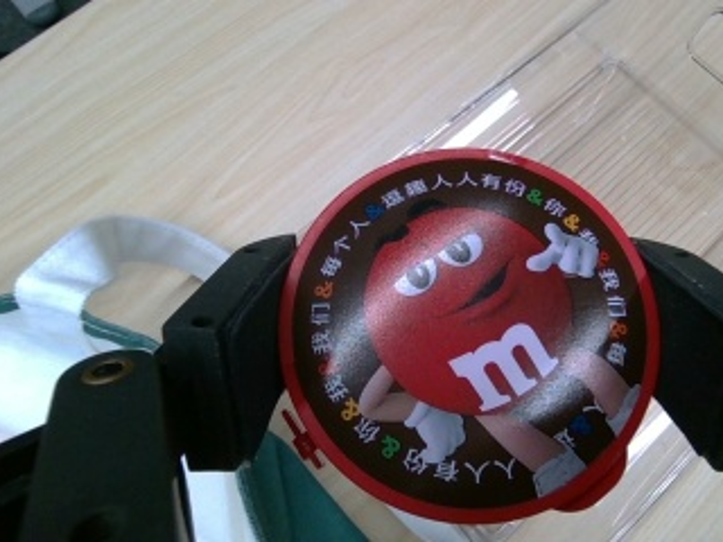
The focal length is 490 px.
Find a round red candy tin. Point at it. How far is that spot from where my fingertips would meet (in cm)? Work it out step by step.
Where the fingertips would meet: at (473, 280), depth: about 11.2 cm
Round red candy tin: at (471, 324), depth: about 7.1 cm
Forward = object depth - fingertip depth = 7.1 - 11.2 = -4.1 cm
Right of the fingertips: about -0.4 cm
Down from the fingertips: about 0.6 cm
Distance = sqrt(forward^2 + right^2 + down^2) = sqrt((-4.1)^2 + (-0.4)^2 + 0.6^2) = 4.2 cm
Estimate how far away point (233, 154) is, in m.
0.29
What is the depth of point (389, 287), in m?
0.07
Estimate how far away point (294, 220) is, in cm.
27.9
